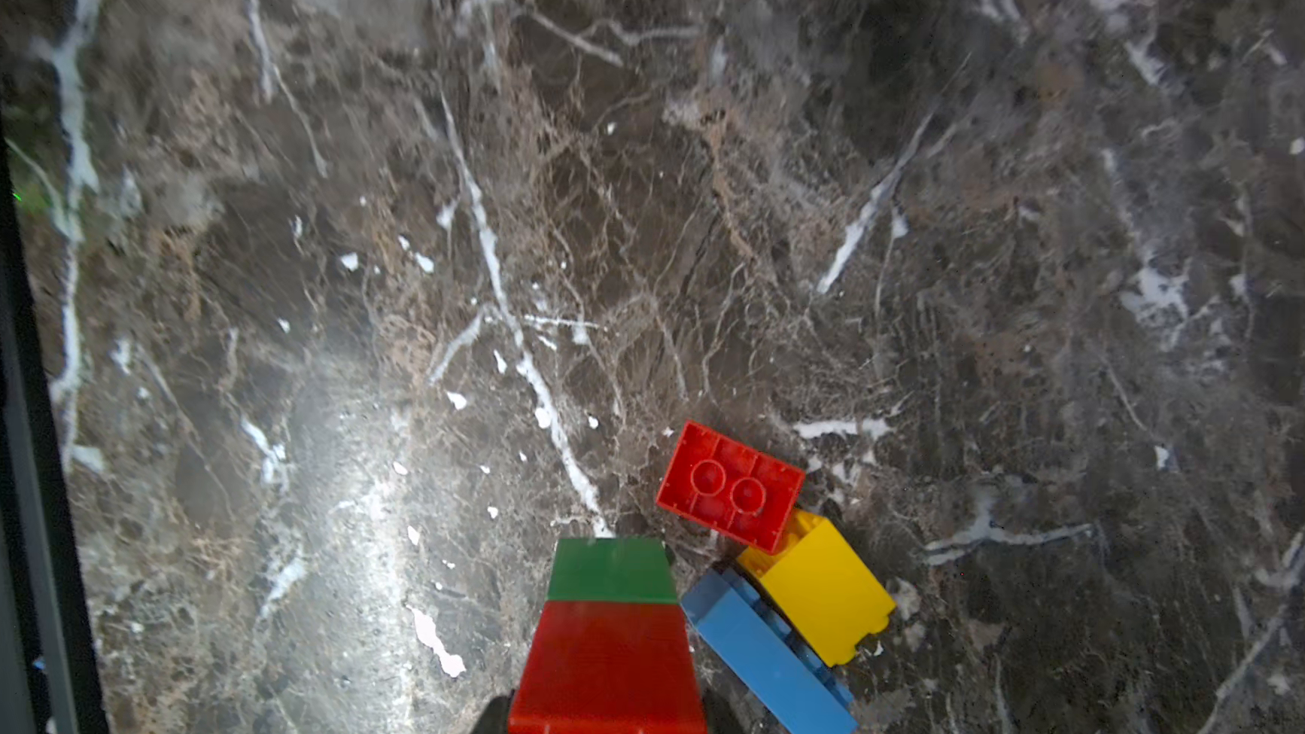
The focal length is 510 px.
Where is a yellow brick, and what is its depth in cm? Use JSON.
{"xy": [820, 586], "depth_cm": 17.8}
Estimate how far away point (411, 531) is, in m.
0.208
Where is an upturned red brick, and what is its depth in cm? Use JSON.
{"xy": [730, 488], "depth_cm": 19.0}
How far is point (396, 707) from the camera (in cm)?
20.8
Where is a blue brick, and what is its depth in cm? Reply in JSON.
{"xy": [764, 653], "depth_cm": 17.8}
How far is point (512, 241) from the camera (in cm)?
21.0
